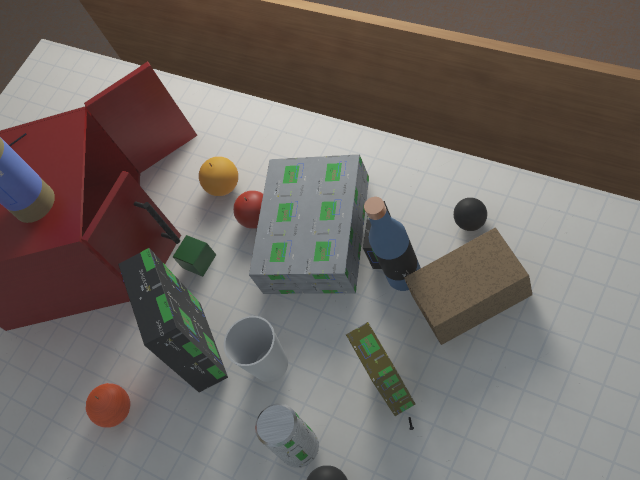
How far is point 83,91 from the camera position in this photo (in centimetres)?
194.1

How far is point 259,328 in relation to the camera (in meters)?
1.445

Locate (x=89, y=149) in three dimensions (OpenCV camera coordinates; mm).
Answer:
(-439, -172, 1689)

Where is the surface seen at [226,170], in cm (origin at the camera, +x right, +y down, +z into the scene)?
(-17.3, -12.9, 164.4)

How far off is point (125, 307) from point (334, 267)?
42.5 centimetres

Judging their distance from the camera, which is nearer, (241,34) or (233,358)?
(233,358)

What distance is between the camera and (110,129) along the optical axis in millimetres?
1657

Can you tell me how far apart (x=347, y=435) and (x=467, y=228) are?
1.290 feet

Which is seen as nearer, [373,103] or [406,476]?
[406,476]

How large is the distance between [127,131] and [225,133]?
0.197m

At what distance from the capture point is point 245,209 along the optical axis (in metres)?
1.586

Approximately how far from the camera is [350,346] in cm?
146.7

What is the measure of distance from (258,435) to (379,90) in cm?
82.8

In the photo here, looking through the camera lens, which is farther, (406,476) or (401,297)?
(401,297)

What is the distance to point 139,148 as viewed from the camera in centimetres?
172.7

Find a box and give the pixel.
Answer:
(172, 321)

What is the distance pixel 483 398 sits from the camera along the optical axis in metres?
1.362

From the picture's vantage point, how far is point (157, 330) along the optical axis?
1332mm
